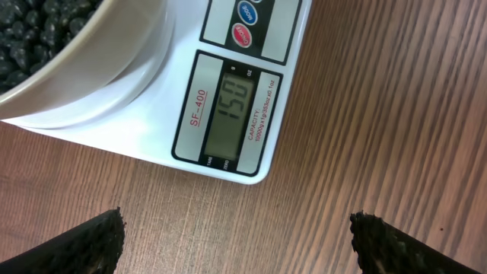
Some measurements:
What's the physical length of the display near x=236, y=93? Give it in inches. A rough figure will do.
2
